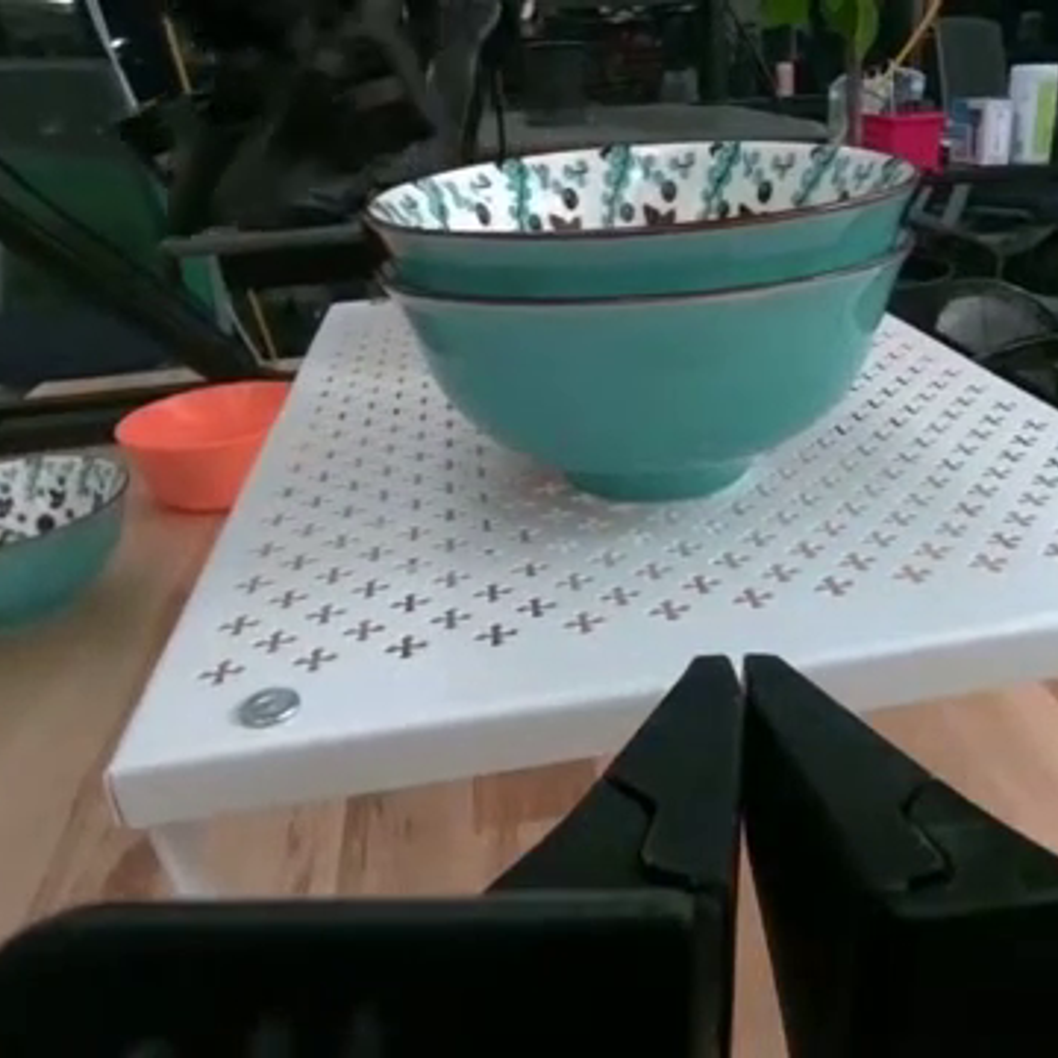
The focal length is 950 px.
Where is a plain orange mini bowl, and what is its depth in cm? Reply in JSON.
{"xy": [177, 456], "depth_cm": 54.6}
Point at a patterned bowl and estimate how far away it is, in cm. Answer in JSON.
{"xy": [542, 248], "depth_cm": 16.2}
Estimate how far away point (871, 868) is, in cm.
6.0
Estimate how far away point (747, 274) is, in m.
0.161
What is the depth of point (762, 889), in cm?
8.9
